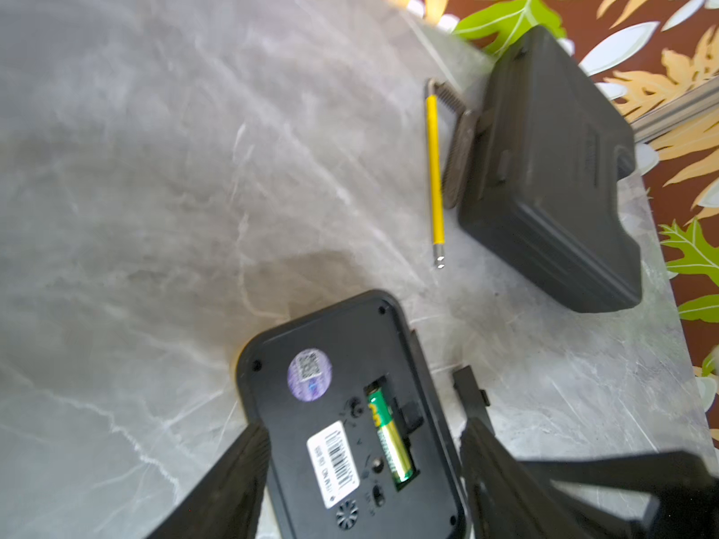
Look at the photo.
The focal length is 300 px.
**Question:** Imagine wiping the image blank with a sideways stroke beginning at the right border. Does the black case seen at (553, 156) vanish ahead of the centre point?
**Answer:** Yes.

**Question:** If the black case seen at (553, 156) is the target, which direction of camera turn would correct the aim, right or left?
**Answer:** Right.

